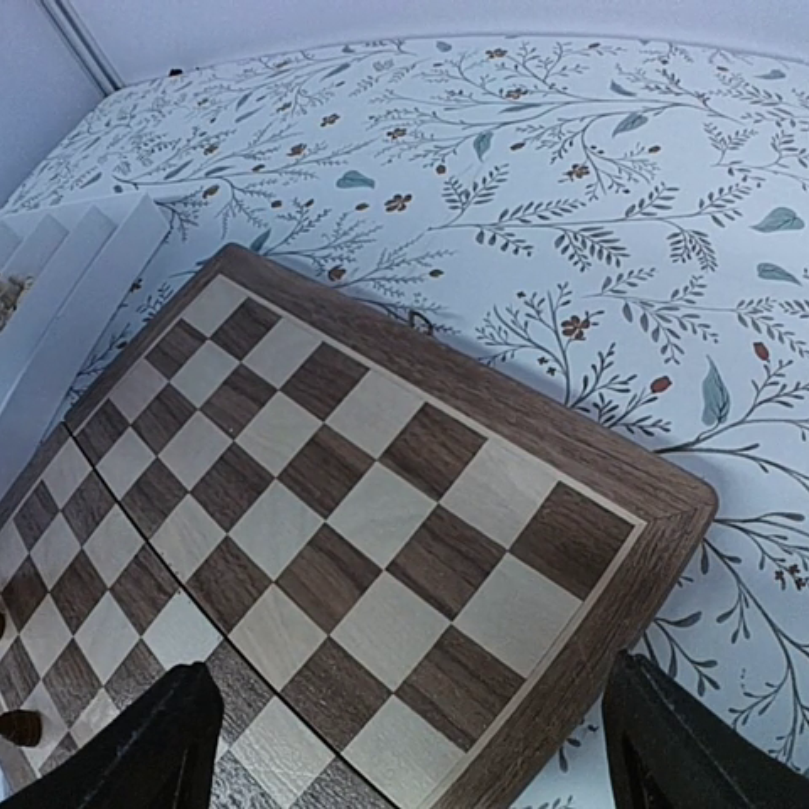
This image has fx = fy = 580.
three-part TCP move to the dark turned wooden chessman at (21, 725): Left by 166 mm, down by 119 mm, forward by 46 mm
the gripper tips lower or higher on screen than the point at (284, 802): Higher
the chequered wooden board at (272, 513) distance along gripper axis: 114 mm
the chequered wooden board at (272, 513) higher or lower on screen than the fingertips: Higher
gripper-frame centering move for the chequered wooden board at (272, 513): Left by 50 mm, down by 43 mm
